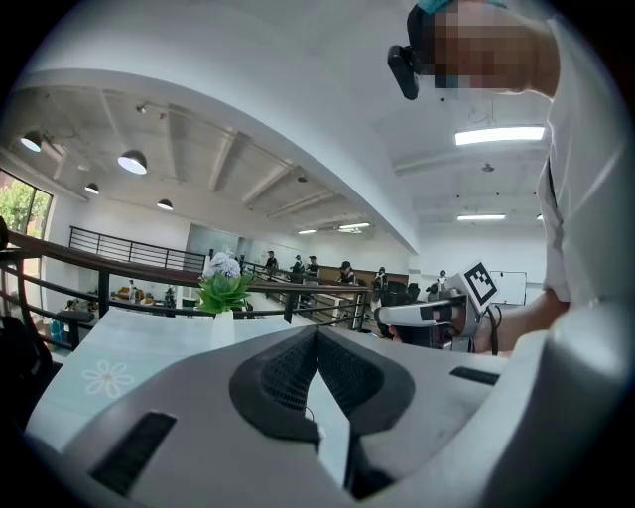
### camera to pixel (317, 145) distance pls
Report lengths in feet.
About 4.3 ft.

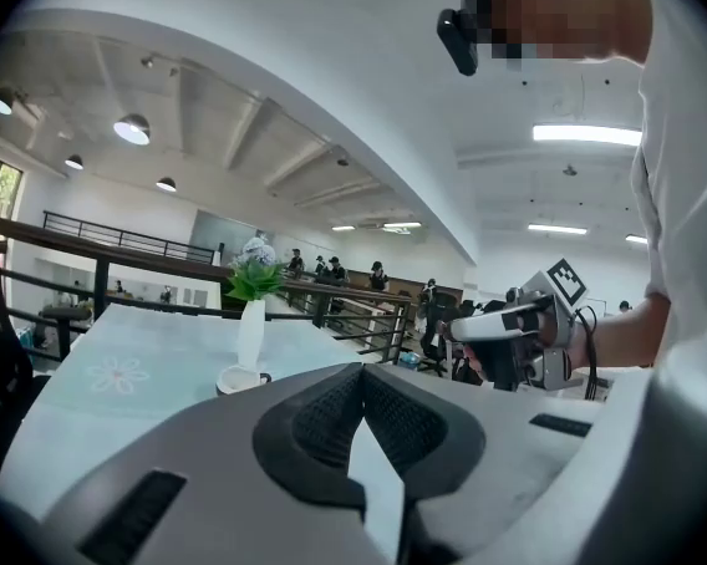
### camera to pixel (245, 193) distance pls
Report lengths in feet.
About 16.2 ft.

